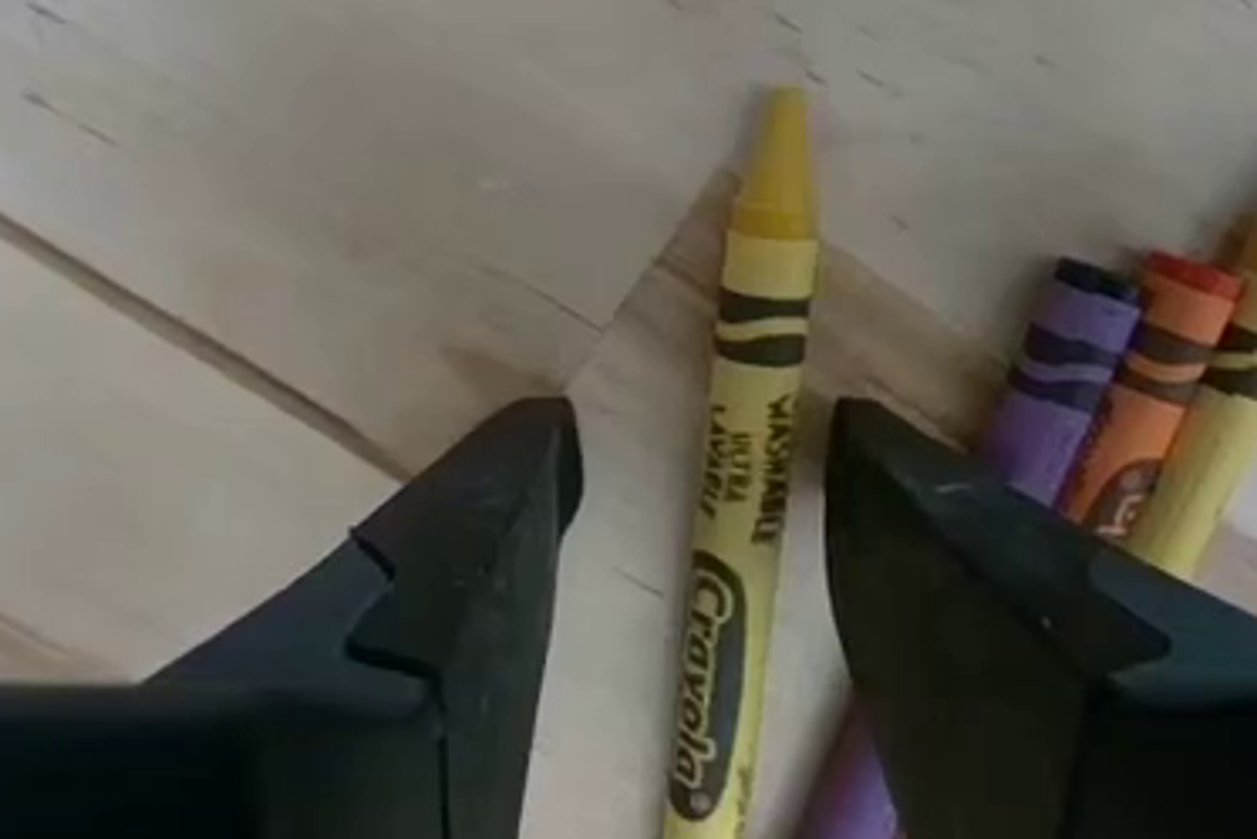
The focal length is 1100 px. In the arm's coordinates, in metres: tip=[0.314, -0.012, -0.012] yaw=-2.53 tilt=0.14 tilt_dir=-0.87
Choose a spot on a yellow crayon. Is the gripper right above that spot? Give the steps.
Yellow crayon: pixel (736, 483)
Where the gripper would land: (712, 458)
Error right in the picture ≈ 0.002 m
Error up in the picture ≈ 0.000 m
Picture right, in the arm's axes = (cos(yaw), sin(yaw)) = (cos(-2.53), sin(-2.53)) = (-0.819, -0.574)
Picture up, in the arm's axes = (-sin(yaw), cos(yaw)) = (0.574, -0.819)
Move = error right × picture right + error up × picture up = 0.002 × (-0.819, -0.574) + 0.000 × (0.574, -0.819) = (-0.002, -0.001) m
Target = tip + move = (0.314, -0.012) + (-0.002, -0.001) = (0.312, -0.013) m
Distance to move = √((-0.002)² + (-0.001)²) = 0.002 m
Lined up (within 0.02 m)? 0.002 < 0.02, so yes
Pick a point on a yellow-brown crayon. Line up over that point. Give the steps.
Yellow-brown crayon: pixel (1228, 409)
Where the gripper would land: (712, 458)
Error right in the picture ≈ 0.050 m
Error up in the picture ≈ 0.007 m
Picture right, in the arm's axes = (cos(yaw), sin(yaw)) = (cos(-2.53), sin(-2.53)) = (-0.819, -0.574)
Picture up, in the arm's axes = (-sin(yaw), cos(yaw)) = (0.574, -0.819)
Move = error right × picture right + error up × picture up = 0.050 × (-0.819, -0.574) + 0.007 × (0.574, -0.819) = (-0.037, -0.034) m
Target = tip + move = (0.314, -0.012) + (-0.037, -0.034) = (0.277, -0.046) m
Distance to move = √((-0.037)² + (-0.034)²) = 0.050 m
Lined up before the move (within 0.02 m)? 0.050 ≥ 0.02, so no
